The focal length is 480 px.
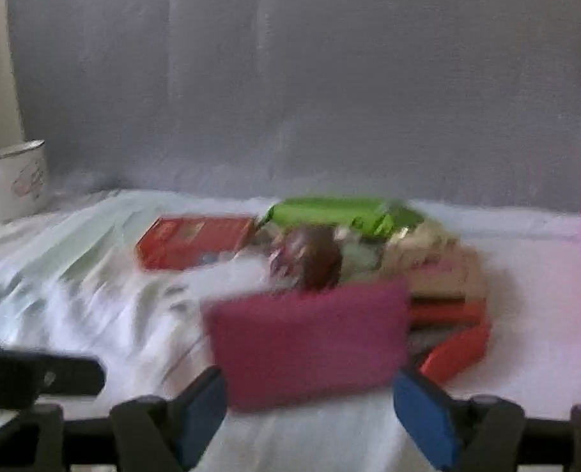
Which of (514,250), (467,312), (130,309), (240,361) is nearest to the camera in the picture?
(240,361)

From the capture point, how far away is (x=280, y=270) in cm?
28.5

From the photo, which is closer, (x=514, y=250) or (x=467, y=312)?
(x=467, y=312)

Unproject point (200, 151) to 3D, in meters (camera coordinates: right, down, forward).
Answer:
(-0.105, -0.099, 0.542)

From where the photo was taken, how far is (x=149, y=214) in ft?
1.51

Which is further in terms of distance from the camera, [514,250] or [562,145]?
[562,145]

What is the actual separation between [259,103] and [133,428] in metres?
0.45

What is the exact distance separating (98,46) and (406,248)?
1.521 feet

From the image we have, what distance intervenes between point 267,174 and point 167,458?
46.2 cm

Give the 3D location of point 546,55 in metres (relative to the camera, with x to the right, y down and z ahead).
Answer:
(0.231, -0.171, 0.370)

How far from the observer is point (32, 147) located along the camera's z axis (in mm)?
521

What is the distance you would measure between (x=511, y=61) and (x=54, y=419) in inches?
17.38

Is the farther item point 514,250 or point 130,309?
point 514,250

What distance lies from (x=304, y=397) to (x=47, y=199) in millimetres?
483

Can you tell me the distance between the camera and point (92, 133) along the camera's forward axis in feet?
1.94

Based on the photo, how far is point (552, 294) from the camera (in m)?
0.28

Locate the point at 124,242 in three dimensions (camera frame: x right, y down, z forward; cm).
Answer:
(-14.8, 0.4, 40.7)

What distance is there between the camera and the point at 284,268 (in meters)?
0.28

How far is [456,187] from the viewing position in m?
0.45

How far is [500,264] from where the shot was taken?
32.7cm

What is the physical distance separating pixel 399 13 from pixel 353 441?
378 millimetres

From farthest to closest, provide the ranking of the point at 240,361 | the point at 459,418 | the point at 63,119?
the point at 63,119
the point at 240,361
the point at 459,418

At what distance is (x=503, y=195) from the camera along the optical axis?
0.43m
